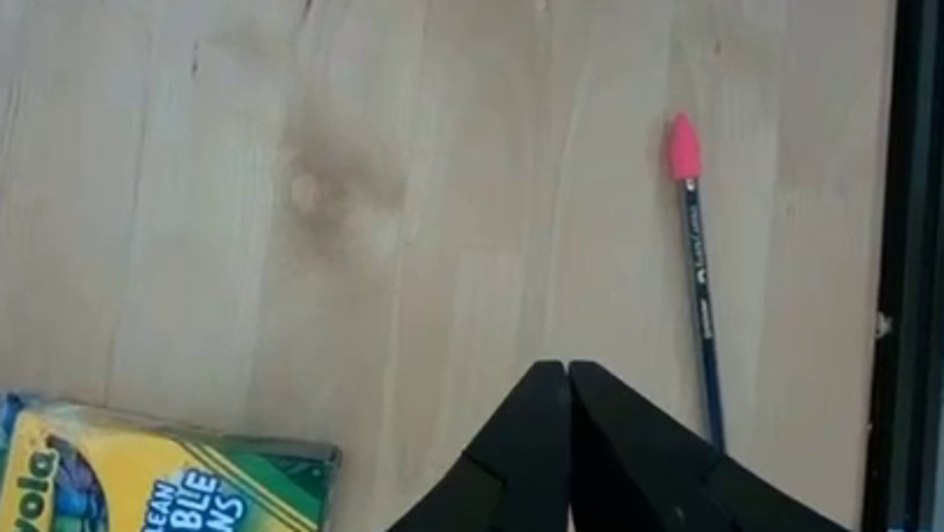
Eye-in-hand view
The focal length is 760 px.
If a reach ended at the red-tipped pencil near (695, 276) instead of the black frame rail near (914, 194), which way must the arm go to fix it, left or right?
A: right
B: left
A
Copying the photo's arrangement of the black frame rail near (914, 194) and the red-tipped pencil near (695, 276) onto a shelf, which side would the red-tipped pencil near (695, 276) occupy, right or left?
A: right
B: left
B
Printing this photo line by line beginning at the top, would the red-tipped pencil near (695, 276) start printing earlier than the black frame rail near (914, 194)?
A: no
B: yes
A
